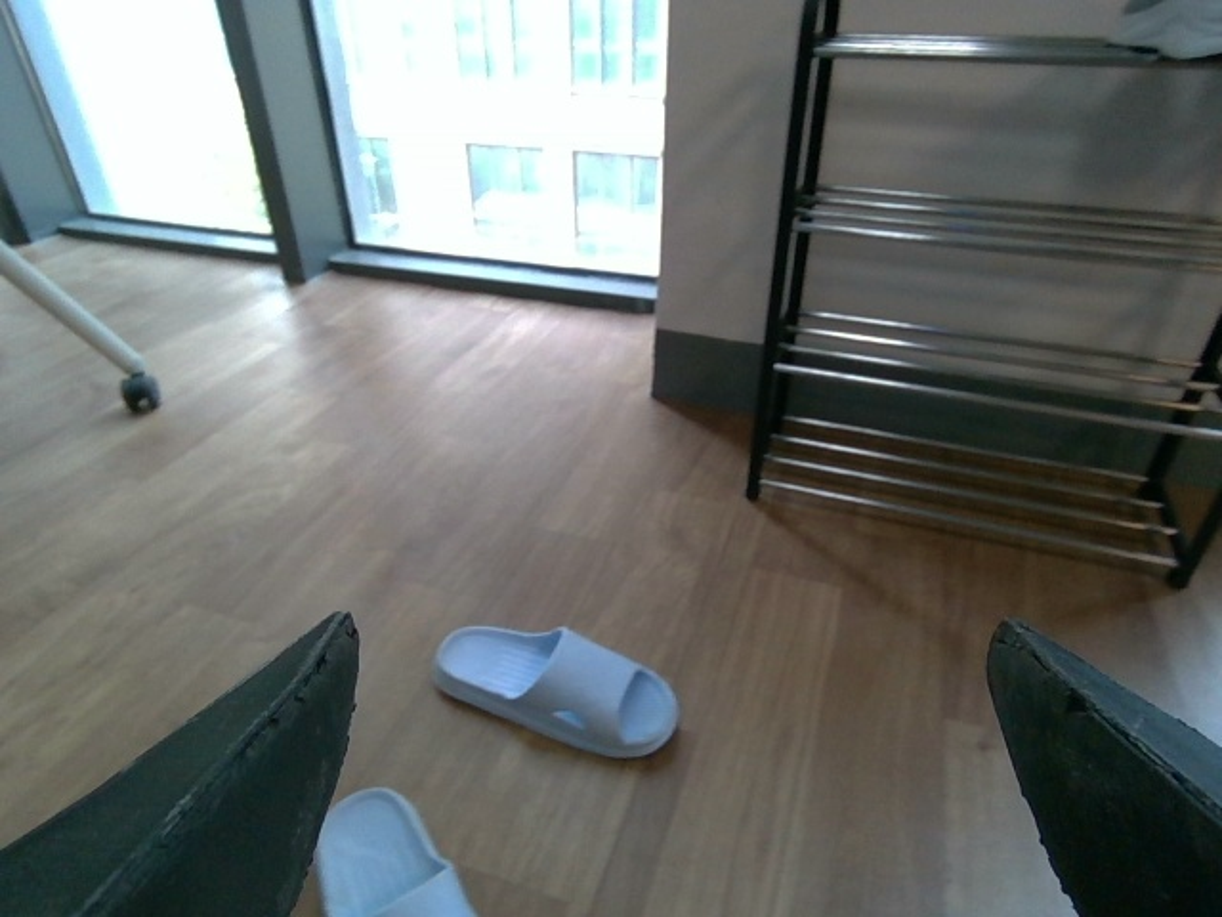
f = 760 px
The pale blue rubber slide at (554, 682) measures 9.2 cm across.
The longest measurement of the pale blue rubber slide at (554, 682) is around 24.5 cm.
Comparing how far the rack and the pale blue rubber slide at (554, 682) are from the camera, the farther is the rack.
